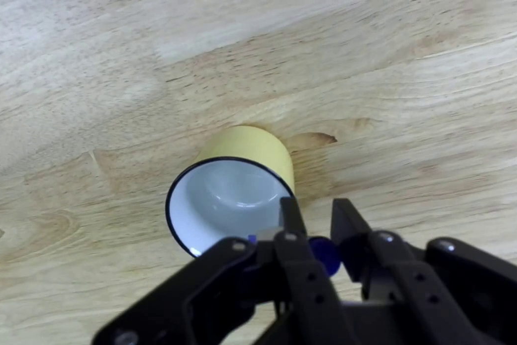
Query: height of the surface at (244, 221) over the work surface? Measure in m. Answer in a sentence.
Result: It's 0.023 m up.
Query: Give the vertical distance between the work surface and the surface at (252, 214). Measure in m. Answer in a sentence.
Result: Its height is 0.015 m.
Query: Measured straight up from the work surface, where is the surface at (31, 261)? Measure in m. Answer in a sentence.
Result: Its height is 0.000 m.
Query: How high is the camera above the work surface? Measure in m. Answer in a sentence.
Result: It's 0.301 m up.
